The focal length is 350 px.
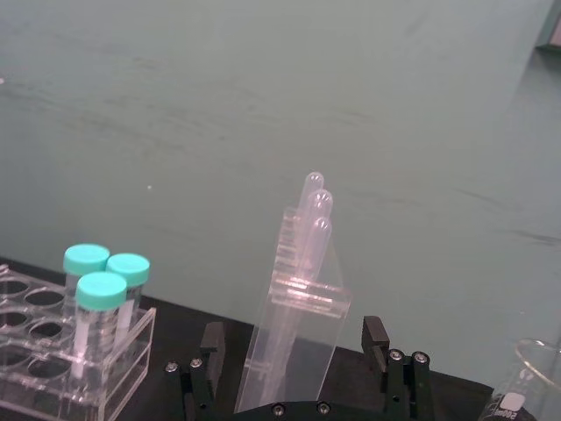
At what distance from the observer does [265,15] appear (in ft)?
1.936

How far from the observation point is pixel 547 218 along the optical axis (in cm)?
63.8

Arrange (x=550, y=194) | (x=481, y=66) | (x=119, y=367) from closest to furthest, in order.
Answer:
(x=119, y=367) → (x=481, y=66) → (x=550, y=194)

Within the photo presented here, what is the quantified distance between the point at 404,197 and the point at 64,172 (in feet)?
2.261

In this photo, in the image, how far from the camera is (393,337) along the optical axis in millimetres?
747

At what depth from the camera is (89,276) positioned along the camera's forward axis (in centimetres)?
25.3

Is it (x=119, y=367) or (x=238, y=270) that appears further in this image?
(x=238, y=270)

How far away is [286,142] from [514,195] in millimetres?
433

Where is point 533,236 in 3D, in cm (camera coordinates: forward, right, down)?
(64.9, 48.2, 4.8)

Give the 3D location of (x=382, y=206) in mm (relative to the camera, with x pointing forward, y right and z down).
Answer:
(660, 198, -9)

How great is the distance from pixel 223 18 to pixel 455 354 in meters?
0.820

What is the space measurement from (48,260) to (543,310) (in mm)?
1068

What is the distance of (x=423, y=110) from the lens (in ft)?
1.990

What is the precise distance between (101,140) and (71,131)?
64 millimetres

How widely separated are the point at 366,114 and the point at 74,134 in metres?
0.572

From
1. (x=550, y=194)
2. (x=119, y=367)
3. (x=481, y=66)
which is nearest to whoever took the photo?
(x=119, y=367)

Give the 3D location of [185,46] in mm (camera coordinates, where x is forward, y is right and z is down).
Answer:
(618, -169, -298)

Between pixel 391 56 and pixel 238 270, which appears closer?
pixel 391 56

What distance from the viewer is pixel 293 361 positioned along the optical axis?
7.87 inches

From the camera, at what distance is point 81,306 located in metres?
0.240

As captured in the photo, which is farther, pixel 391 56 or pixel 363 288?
pixel 363 288

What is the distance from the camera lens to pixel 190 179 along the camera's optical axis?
2.269 ft

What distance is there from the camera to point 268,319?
0.190 meters
